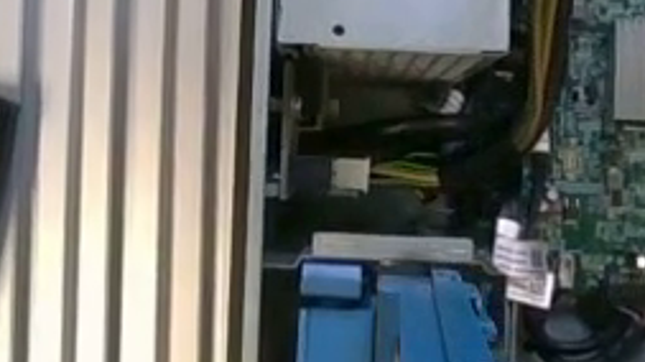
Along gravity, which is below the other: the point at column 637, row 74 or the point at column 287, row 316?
the point at column 637, row 74

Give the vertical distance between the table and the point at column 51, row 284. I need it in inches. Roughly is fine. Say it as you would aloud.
zero inches

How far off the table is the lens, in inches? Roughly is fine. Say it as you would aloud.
seventeen inches

